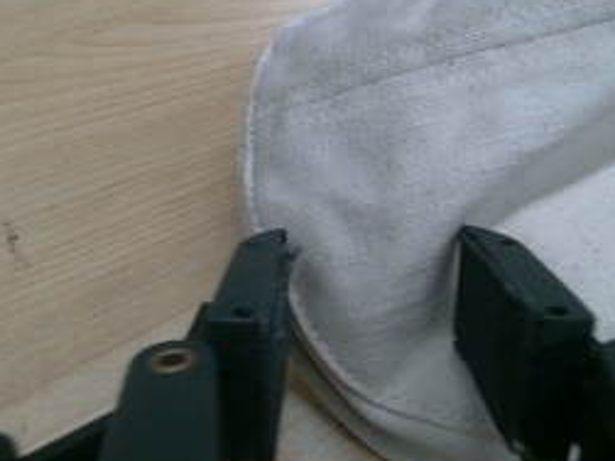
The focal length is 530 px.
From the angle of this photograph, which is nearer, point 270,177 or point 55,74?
point 270,177

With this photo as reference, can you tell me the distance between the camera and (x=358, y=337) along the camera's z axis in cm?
9.9

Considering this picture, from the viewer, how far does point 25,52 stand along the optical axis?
0.174m

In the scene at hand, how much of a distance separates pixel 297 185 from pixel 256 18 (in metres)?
0.098

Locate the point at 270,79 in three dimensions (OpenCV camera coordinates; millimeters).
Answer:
(-9, -37, 132)

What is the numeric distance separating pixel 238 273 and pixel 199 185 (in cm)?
7.1

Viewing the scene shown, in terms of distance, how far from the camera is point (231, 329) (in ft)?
0.242

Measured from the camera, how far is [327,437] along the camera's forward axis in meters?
0.120

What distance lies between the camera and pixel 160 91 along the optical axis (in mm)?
169

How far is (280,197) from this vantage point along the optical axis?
4.68 inches

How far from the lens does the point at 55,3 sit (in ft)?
0.612

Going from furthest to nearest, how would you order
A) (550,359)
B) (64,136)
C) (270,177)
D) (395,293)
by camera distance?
(64,136) > (270,177) > (395,293) > (550,359)

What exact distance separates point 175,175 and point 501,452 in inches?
4.34

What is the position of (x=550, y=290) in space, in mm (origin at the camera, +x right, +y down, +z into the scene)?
(35, 9, 76)

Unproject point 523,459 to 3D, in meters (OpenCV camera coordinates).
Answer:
(0.032, 0.034, 0.076)

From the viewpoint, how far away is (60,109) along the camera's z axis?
163mm

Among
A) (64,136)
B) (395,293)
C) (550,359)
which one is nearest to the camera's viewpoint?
(550,359)

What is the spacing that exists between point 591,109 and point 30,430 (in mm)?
142

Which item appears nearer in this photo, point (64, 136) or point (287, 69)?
point (287, 69)

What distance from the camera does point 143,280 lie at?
13.7cm

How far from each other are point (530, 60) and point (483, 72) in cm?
1.1

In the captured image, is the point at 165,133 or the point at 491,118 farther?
the point at 165,133

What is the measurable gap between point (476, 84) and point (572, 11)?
0.097ft
